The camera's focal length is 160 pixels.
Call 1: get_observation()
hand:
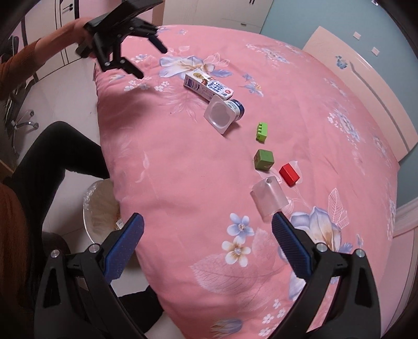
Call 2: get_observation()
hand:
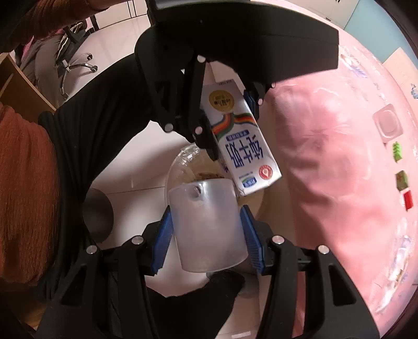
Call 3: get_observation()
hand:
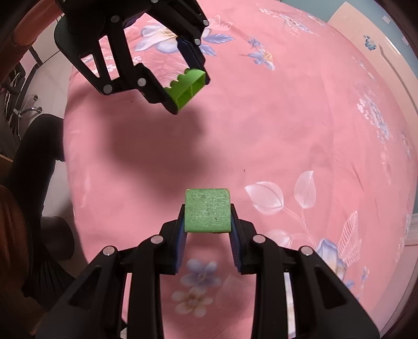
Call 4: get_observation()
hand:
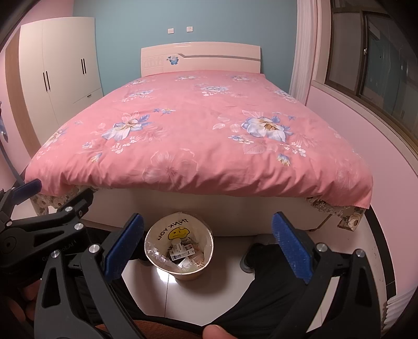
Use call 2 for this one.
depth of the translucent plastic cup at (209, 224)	89 millimetres
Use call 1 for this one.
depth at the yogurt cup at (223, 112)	294 millimetres
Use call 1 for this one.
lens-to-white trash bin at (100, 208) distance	512 millimetres
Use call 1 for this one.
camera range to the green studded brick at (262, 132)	333 millimetres
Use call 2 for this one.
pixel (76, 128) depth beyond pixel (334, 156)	93 millimetres
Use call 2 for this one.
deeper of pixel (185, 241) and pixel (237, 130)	pixel (237, 130)
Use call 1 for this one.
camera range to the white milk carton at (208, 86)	338 millimetres
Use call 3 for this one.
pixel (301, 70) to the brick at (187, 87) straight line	346 millimetres
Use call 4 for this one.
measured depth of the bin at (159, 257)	439 millimetres
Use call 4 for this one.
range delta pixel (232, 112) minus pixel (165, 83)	-693 millimetres
